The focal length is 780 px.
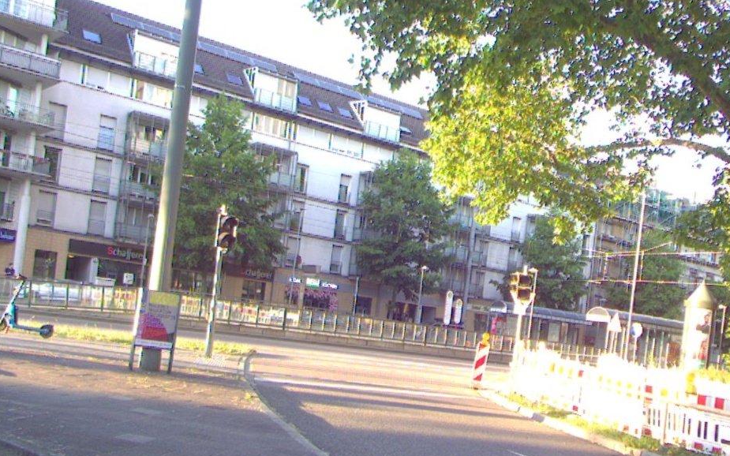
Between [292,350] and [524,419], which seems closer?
[524,419]

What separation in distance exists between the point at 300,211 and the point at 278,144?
513 centimetres

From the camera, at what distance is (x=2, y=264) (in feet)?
167

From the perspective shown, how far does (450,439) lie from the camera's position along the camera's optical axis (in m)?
10.5

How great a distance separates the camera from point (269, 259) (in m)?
54.2

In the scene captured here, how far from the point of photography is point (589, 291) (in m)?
67.7

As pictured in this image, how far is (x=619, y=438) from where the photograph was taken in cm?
1297

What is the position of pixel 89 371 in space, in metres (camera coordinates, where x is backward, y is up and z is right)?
(-11.68, -2.06, -4.04)

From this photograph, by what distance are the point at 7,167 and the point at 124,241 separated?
25.8ft

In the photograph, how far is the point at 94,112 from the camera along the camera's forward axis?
54.3 meters

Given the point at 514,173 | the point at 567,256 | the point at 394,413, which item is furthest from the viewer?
the point at 567,256

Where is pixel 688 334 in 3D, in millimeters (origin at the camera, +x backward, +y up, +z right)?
(-37676, -5111, 16297)

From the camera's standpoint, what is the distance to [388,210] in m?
58.3

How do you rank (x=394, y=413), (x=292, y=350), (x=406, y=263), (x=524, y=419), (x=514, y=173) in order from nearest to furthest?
(x=394, y=413)
(x=524, y=419)
(x=514, y=173)
(x=292, y=350)
(x=406, y=263)

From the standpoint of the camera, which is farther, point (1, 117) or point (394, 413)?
point (1, 117)

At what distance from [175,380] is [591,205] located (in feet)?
50.6

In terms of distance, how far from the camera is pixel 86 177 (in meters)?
53.9

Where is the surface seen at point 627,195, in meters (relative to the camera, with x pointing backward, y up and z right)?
(-23.17, 0.95, 7.93)

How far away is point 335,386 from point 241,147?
3844cm

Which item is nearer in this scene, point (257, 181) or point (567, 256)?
point (257, 181)

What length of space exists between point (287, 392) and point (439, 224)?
48356 millimetres

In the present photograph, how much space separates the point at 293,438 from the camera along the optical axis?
27.2 feet

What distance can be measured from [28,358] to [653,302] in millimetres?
68809
